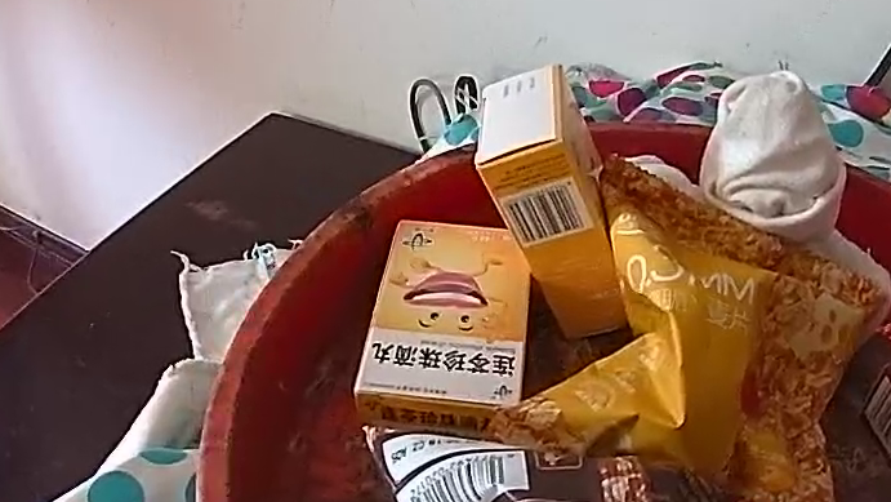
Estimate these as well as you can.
**Question:** Moving the yellow pouch which way, left or right, would make it more off-centre in the picture?
(a) right
(b) left
**Answer:** (a) right

**Question:** A card covers exactly one half of the image, left or right. Which half must it be if the yellow pouch is hidden?
(a) left
(b) right
**Answer:** (b) right

